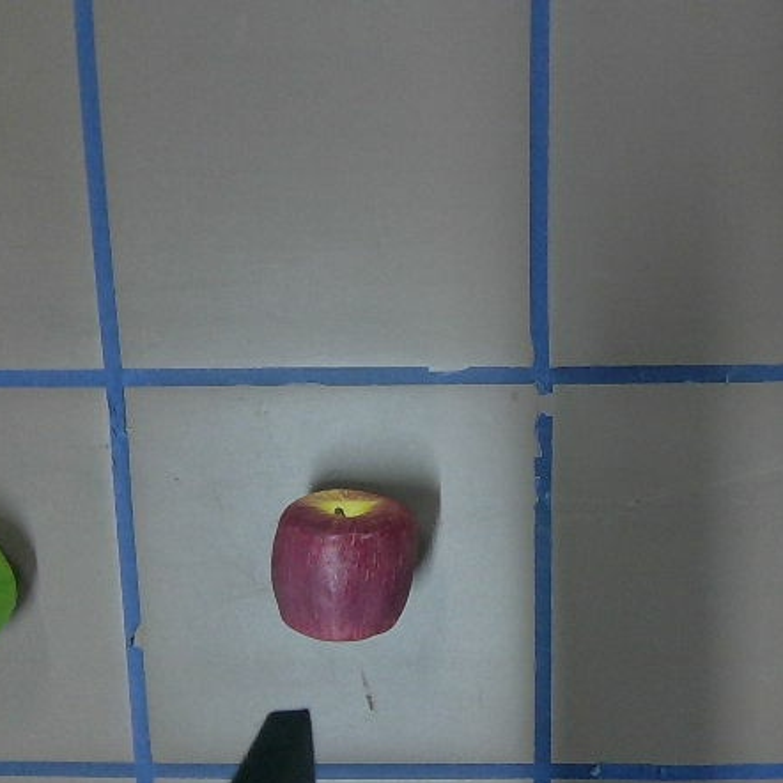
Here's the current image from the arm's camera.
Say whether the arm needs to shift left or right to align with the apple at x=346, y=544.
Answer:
left
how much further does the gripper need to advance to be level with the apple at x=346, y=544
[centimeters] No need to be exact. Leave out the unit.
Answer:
24
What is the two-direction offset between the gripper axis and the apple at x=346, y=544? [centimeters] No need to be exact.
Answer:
left 9, then down 3
